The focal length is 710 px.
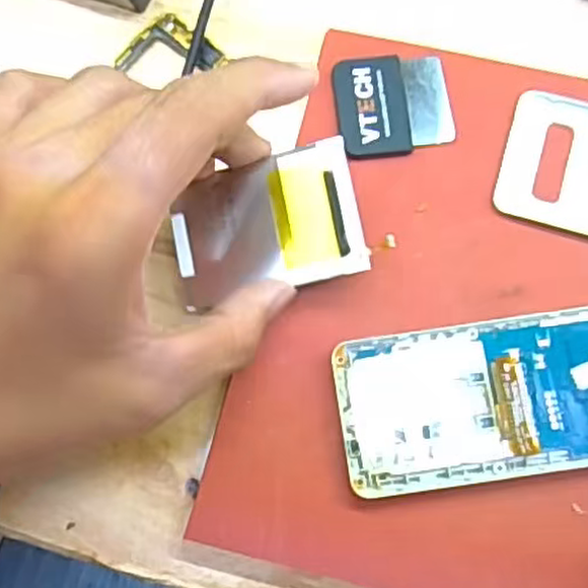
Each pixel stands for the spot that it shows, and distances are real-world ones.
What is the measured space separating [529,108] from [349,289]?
3.78 inches

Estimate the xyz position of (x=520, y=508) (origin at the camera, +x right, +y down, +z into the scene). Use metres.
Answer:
(0.072, 0.068, 0.224)

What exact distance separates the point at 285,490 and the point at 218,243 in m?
0.086

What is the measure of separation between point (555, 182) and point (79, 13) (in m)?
0.197

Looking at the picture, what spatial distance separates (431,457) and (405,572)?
3.6 centimetres

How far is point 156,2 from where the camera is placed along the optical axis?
0.954 feet

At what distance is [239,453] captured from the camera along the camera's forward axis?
234 millimetres

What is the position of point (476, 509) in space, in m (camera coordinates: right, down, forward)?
(0.058, 0.068, 0.224)

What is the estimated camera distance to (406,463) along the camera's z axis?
22.6 cm

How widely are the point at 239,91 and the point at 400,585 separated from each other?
0.155 m

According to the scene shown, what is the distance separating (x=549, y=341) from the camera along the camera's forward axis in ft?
0.767

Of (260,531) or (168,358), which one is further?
(260,531)

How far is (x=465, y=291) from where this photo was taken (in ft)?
0.802

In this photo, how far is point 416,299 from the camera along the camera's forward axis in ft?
0.803

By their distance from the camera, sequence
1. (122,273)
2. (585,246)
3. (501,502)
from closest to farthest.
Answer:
(122,273) < (501,502) < (585,246)

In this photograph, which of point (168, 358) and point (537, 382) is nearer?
point (168, 358)

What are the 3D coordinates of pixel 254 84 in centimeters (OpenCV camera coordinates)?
(-1.0, -5.4, 18.6)

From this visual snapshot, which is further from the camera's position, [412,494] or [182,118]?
[412,494]

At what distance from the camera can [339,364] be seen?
0.771ft

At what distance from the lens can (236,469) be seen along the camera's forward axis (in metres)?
0.233

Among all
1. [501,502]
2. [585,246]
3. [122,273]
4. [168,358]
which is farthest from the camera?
[585,246]

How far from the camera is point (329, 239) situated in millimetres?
234

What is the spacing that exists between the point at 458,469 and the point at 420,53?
0.154 m
